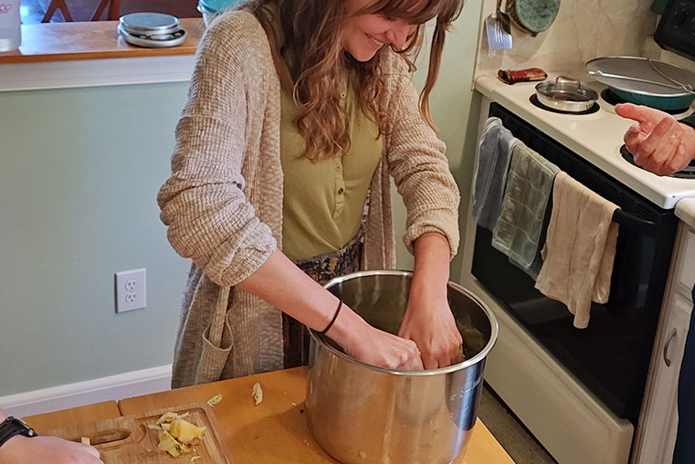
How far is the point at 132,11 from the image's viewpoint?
3.47 metres

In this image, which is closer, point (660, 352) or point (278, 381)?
point (278, 381)

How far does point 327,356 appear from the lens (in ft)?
3.72

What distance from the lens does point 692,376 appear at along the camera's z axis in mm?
1666

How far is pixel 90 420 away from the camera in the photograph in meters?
1.23

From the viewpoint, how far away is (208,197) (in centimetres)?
122

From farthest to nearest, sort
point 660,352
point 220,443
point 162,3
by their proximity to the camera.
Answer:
point 162,3
point 660,352
point 220,443

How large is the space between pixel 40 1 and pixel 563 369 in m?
2.42

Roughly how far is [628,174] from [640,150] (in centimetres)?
58

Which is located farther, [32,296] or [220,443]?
[32,296]

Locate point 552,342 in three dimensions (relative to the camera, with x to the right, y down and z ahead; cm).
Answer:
(52, 28, 247)

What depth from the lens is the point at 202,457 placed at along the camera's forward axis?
115 cm

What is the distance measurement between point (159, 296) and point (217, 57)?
1.38 metres

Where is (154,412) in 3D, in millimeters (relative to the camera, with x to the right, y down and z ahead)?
(-240, 224, 1231)

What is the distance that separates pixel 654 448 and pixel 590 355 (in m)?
0.25

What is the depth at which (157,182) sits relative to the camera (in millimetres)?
2438

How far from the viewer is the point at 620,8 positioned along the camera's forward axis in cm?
267

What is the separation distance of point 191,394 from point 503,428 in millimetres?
1522

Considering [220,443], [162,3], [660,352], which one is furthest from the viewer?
[162,3]

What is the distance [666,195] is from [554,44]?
32.6 inches

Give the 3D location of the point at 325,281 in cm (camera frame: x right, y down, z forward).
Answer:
(-3, 8, 153)

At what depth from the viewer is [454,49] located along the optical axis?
2.53m

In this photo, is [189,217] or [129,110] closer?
[189,217]
